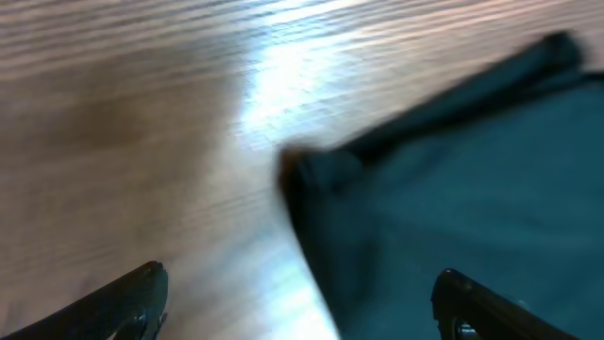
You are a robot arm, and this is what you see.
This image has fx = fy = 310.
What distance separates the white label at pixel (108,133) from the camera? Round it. I don't see a white label.
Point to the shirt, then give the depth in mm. (453,190), 177 mm
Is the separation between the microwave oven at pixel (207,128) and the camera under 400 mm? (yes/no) I can't find the microwave oven in this picture.
